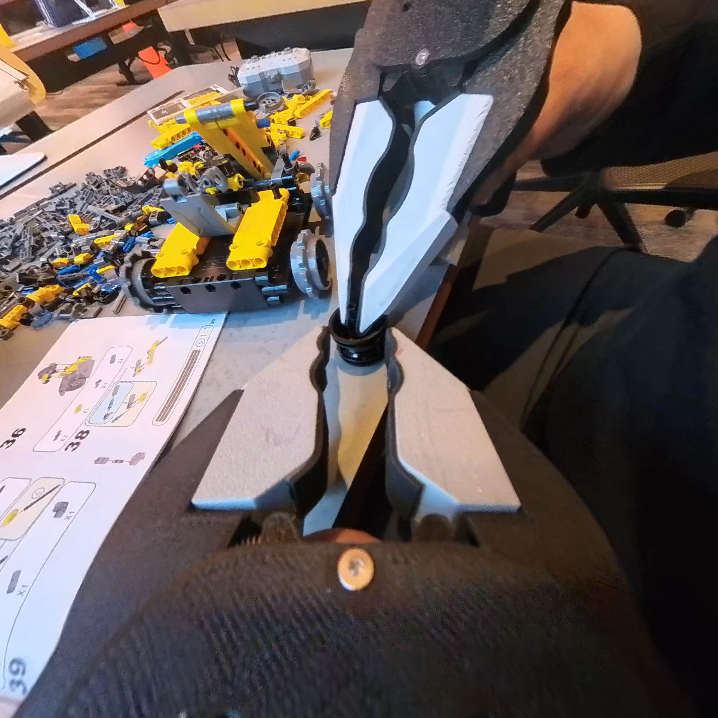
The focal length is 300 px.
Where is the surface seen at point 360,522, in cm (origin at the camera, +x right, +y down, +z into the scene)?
(0.1, 7.2, 13.2)

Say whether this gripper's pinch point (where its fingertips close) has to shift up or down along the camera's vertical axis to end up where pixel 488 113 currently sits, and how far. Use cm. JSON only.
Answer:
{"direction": "up", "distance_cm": 7.3}

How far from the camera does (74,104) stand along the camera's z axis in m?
3.273

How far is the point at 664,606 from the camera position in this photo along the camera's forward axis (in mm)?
108

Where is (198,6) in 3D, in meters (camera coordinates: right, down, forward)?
(-0.304, -0.665, 0.569)

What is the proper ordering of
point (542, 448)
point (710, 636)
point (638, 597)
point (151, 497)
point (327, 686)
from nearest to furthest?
point (327, 686) → point (151, 497) → point (710, 636) → point (638, 597) → point (542, 448)

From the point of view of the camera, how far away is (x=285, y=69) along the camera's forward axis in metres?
0.416

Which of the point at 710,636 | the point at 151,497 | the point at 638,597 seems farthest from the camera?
the point at 638,597

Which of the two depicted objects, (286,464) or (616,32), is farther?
(616,32)

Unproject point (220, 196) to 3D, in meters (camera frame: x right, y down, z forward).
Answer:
(-0.092, -0.108, 0.200)

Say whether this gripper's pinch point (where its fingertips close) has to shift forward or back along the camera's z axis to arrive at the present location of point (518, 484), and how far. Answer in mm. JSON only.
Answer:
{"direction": "back", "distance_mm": 85}

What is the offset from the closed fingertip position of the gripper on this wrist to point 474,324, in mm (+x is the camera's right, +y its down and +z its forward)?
(104, -16, 118)

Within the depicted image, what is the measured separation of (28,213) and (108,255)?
17.6cm

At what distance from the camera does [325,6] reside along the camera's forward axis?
1.609 ft

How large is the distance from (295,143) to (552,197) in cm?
131.0

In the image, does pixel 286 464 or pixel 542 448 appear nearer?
pixel 286 464

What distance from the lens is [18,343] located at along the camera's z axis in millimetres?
221

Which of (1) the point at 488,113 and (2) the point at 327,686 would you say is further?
(1) the point at 488,113

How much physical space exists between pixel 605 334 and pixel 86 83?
6.014 m

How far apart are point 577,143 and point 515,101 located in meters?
0.099

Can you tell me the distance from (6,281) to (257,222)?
245mm

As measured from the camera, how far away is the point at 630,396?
0.145m

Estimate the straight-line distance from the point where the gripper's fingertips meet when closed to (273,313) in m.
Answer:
0.072

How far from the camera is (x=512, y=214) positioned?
4.047 feet

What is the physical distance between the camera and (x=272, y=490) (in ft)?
0.216

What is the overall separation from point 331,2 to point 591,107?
587 mm

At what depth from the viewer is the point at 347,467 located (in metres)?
0.134
